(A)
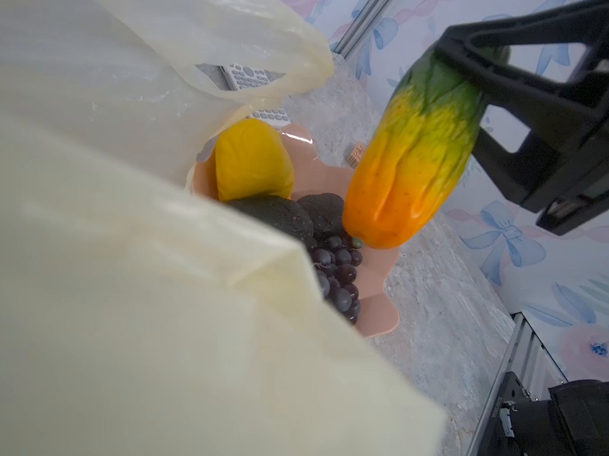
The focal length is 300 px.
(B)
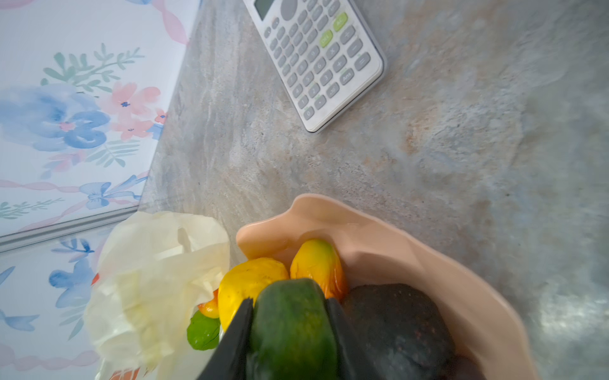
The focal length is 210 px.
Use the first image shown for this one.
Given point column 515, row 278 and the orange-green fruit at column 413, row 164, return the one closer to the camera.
the orange-green fruit at column 413, row 164
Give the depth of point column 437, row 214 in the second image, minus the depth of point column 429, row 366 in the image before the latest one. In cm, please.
-26.8 cm
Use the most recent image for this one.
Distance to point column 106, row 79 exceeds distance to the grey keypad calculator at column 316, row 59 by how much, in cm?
16.1 cm
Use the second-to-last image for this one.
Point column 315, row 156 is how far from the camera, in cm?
39.0 cm
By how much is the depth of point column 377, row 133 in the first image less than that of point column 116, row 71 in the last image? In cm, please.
19.1 cm
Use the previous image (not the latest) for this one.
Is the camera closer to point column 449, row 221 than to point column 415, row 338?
no
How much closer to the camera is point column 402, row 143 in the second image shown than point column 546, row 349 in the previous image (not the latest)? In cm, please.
52.4 cm
